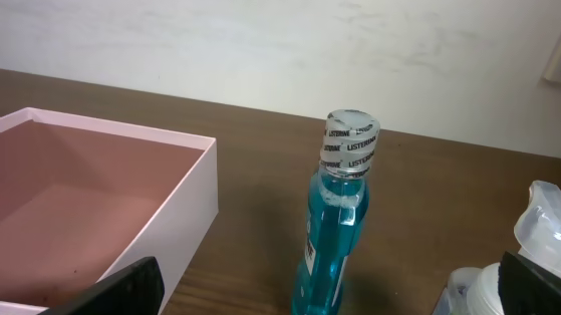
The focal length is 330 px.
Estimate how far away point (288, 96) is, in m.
0.62
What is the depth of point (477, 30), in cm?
52.9
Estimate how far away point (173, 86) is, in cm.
62.8
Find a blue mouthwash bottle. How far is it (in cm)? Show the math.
Pixel: (337, 193)
Endpoints: (307, 220), (360, 228)
Size in the image = √((360 - 307)² + (228 - 220)²) = 54 px
True size ≈ 3.3 cm
Depth = focal length · true size / size in the image = 330 · 3.3 / 54 = 20.2 cm
